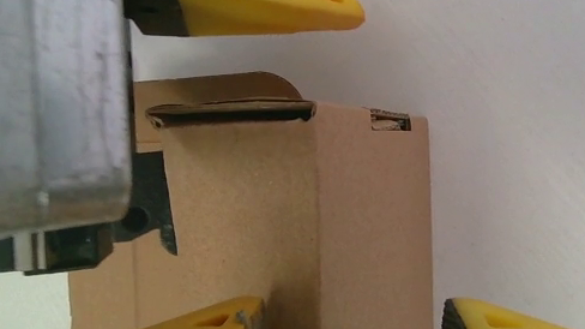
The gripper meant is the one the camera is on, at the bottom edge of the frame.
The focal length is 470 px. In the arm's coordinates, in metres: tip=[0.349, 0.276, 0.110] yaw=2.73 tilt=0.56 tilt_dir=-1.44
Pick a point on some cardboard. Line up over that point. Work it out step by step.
Cardboard: at (299, 238)
Spot straight below the gripper: (431, 242)
Error right in the picture ~ -0.013 m
Error up in the picture ~ 0.017 m
Picture right, in the arm's axes = (cos(yaw), sin(yaw)) = (cos(2.73), sin(2.73)) = (-0.916, 0.400)
Picture up, in the arm's axes = (-sin(yaw), cos(yaw)) = (-0.400, -0.916)
Move = error right * picture right + error up * picture up = -0.013 * (-0.916, 0.400) + 0.017 * (-0.400, -0.916) = (0.005, -0.021) m
Target = tip + move = (0.349, 0.276) + (0.005, -0.021) = (0.354, 0.255) m
Distance to move = sqrt(0.005**2 + (-0.021)**2) = 0.022 m
Lined up before moving (within 0.02 m)? 0.022 >= 0.02, so no
